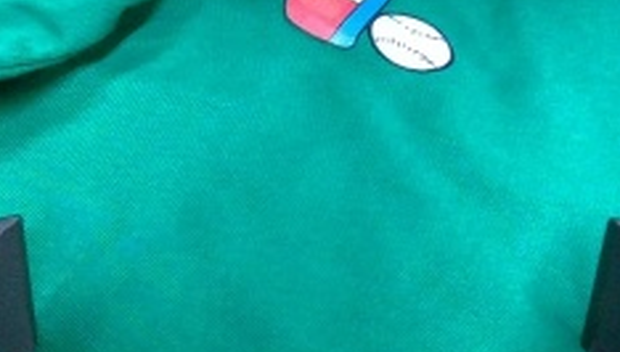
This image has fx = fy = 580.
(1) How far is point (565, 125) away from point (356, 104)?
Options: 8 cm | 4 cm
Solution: 4 cm
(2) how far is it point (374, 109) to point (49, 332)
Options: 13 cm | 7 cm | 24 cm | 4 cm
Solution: 7 cm
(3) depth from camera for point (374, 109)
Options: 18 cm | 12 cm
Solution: 12 cm
